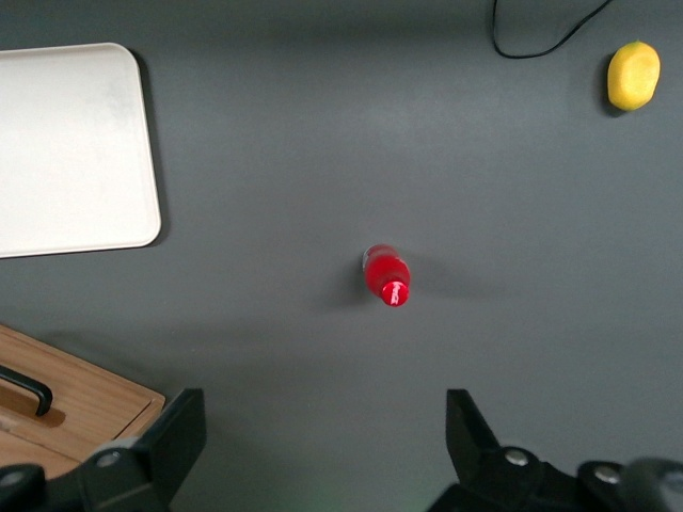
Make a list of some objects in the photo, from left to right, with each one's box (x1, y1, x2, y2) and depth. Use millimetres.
1. white tray: [0, 44, 160, 257], 569 mm
2. wooden box: [0, 325, 164, 478], 539 mm
3. red bottle: [363, 244, 411, 307], 408 mm
4. yellow lemon: [607, 41, 661, 111], 524 mm

